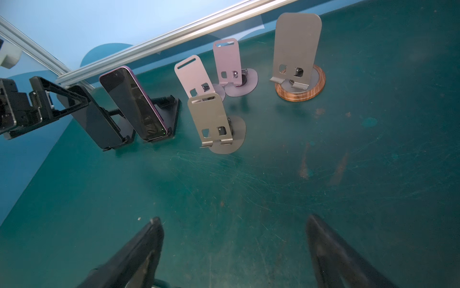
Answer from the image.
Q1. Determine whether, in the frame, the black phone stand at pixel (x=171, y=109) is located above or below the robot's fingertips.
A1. above

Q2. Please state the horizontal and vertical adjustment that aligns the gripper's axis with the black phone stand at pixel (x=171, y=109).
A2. left by 6 inches / down by 2 inches

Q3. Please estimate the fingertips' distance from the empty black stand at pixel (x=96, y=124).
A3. around 17 inches

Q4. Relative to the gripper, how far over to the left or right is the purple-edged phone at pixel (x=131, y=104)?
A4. left by 8 inches

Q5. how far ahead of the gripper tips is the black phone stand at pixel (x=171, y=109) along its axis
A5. around 13 inches

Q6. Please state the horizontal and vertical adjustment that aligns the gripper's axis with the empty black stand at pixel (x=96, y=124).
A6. left by 12 inches / down by 3 inches

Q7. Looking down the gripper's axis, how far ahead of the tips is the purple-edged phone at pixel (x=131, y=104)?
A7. around 10 inches

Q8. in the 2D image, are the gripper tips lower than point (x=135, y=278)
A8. no

